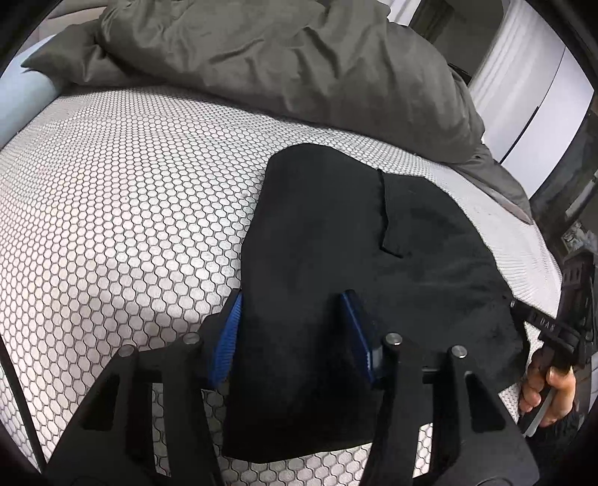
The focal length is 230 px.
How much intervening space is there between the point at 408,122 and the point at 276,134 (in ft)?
0.923

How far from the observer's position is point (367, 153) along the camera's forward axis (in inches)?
15.35

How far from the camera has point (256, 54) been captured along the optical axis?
342 mm

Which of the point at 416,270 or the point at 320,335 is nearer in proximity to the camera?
the point at 320,335

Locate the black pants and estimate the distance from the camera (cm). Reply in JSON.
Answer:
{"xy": [336, 239], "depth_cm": 15.5}

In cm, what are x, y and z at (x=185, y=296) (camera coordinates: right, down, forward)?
(-7.3, 3.9, 14.1)

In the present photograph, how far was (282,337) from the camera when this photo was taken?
0.121 metres

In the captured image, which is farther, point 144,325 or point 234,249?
point 234,249

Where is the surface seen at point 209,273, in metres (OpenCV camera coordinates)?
(-0.061, 0.025, 0.158)

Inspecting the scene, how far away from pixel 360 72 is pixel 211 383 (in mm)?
507

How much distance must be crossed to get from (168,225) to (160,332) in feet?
0.290

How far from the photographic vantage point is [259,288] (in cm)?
13.4

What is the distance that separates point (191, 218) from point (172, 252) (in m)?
0.038

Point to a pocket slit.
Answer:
[385, 217]

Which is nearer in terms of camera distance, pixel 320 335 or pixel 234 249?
pixel 320 335

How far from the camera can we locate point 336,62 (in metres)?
0.343

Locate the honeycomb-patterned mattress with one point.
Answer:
[123, 209]

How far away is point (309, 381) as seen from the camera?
0.361ft

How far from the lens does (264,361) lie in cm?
11.1

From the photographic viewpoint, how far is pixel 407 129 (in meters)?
0.397
